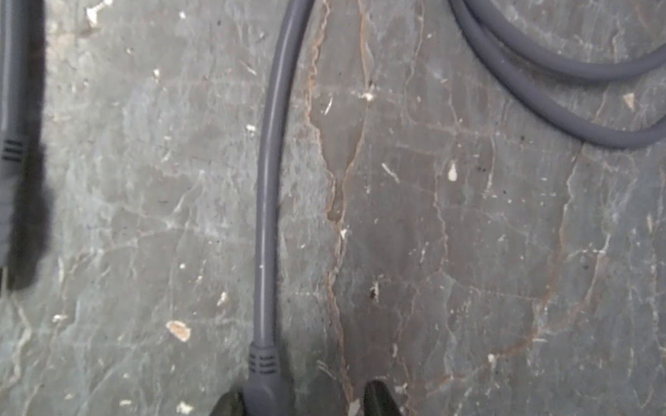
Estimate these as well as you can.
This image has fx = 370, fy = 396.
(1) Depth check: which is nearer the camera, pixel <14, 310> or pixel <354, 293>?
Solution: pixel <14, 310>
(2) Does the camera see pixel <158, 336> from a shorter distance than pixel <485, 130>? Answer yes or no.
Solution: Yes
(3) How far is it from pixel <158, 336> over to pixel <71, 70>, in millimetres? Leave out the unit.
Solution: 63
